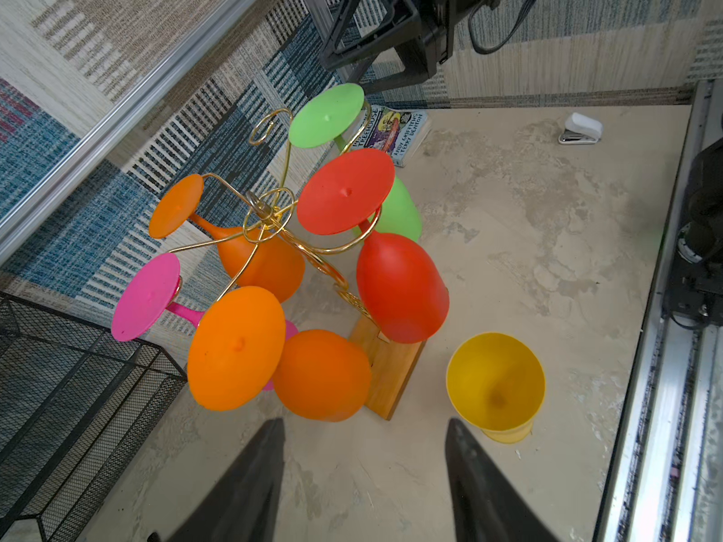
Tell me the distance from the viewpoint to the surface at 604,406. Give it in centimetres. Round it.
approximately 37 centimetres

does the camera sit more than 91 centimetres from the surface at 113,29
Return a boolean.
false

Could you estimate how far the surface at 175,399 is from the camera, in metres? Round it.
approximately 0.66 metres

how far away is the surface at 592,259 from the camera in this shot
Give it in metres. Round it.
approximately 0.45 metres

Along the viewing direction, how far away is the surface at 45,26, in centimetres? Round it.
approximately 42 centimetres

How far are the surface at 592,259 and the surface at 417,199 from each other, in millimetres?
approximately 321 millimetres

